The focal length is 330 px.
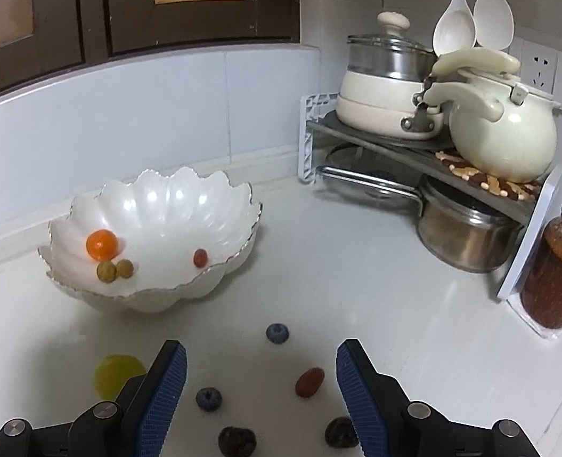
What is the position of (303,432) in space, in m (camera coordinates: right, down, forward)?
(0.020, 0.164, 0.230)

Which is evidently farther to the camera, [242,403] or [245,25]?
[245,25]

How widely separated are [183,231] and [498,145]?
437 millimetres

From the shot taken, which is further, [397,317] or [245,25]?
[245,25]

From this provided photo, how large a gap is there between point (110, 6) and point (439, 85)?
0.497 m

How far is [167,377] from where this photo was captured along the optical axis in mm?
89

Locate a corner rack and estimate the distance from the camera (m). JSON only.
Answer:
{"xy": [433, 153], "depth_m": 0.420}

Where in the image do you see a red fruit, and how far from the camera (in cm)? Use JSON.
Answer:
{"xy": [309, 381], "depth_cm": 26.0}

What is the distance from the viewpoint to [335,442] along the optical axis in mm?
211

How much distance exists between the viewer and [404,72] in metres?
0.400

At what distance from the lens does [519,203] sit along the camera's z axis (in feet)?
1.018

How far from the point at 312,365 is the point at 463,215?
0.254 metres

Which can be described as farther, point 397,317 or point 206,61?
point 206,61

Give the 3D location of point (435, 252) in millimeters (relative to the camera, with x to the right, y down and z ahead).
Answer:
(220, 30, 432)

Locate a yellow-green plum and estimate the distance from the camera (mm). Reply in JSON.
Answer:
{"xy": [113, 371], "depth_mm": 224}

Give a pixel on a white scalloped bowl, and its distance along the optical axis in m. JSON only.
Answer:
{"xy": [172, 190], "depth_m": 0.491}

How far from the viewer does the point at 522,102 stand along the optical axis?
0.288 meters

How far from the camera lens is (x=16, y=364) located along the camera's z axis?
0.253m

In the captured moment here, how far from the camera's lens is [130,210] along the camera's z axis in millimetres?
471

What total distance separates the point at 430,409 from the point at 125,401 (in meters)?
0.083

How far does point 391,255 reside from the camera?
0.437 metres
